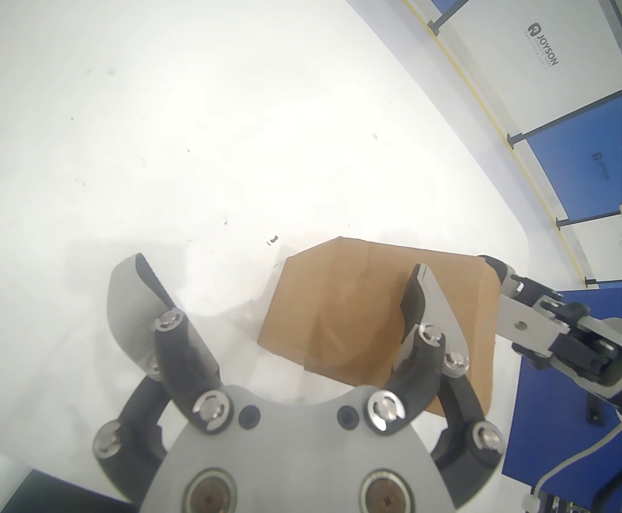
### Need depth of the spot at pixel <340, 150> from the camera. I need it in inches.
10.6 in.

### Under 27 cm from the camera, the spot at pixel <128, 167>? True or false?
True.

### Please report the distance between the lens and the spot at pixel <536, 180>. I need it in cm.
259.0 cm.

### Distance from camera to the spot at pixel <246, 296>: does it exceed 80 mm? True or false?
True.

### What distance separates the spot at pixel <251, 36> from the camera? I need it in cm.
23.5 cm.

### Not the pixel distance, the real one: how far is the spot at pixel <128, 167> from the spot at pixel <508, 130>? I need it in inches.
138.0 in.

